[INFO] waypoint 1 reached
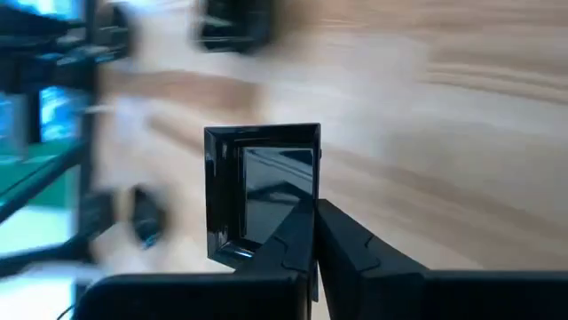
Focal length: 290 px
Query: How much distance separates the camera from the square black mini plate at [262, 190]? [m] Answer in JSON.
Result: {"result_m": 0.135}
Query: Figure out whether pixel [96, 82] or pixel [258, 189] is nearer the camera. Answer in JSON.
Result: {"result": "pixel [258, 189]"}
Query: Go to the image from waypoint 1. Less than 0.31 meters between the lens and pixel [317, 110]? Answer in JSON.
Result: {"result": true}
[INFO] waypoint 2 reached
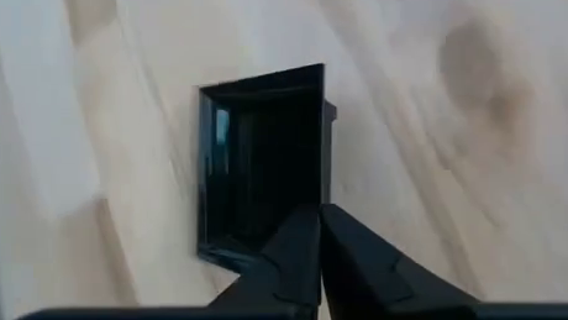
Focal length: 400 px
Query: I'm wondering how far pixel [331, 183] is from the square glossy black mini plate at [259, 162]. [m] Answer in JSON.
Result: {"result_m": 0.026}
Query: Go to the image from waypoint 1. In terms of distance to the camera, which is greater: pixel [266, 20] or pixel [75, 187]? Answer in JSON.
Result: {"result": "pixel [75, 187]"}
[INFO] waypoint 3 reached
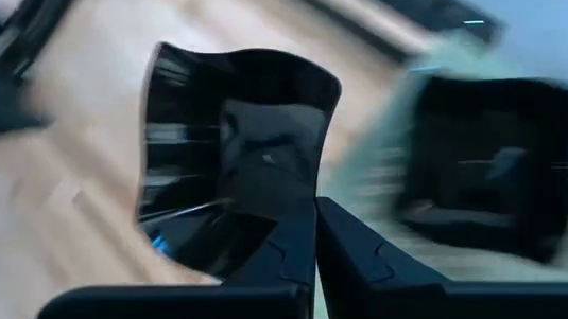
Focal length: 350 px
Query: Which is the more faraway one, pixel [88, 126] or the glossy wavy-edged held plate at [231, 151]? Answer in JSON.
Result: {"result": "pixel [88, 126]"}
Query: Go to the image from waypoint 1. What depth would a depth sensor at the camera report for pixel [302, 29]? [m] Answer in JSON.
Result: {"result_m": 0.226}
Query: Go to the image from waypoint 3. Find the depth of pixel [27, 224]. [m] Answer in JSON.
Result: {"result_m": 0.534}
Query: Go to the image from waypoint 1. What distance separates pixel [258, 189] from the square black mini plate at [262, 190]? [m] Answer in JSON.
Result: {"result_m": 0.002}
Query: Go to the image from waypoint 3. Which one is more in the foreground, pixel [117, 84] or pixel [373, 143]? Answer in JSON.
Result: {"result": "pixel [373, 143]"}
